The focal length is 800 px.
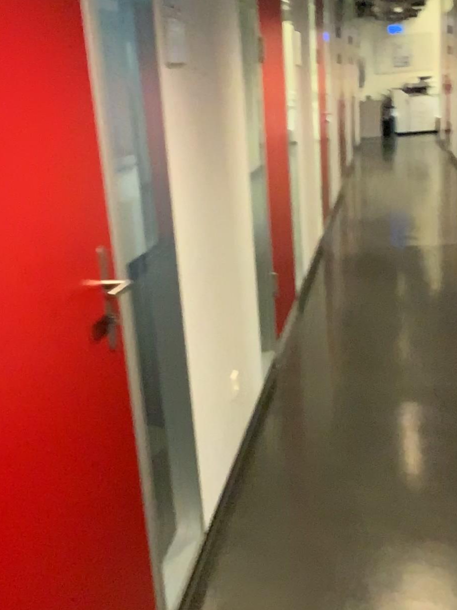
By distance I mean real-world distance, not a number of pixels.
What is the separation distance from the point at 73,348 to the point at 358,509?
1609mm

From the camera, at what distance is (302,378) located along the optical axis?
13.1 feet

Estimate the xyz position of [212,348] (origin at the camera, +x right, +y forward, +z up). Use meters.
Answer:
(-0.05, 2.64, -0.14)

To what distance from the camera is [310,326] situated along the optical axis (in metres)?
4.83

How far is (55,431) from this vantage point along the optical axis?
54.4 inches

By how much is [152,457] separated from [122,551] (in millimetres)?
310

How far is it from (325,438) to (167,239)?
1446 mm

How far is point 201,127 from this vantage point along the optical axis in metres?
2.56

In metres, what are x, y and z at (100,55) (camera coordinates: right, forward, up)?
(-0.30, 1.90, 0.59)

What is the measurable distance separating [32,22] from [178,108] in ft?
3.32

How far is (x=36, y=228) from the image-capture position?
1.33 m

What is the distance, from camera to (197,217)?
2489 mm

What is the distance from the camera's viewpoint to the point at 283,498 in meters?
2.86

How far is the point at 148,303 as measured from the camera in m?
2.05

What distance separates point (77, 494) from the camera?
147 cm

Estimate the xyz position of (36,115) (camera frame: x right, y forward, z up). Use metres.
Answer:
(-0.32, 1.34, 0.32)
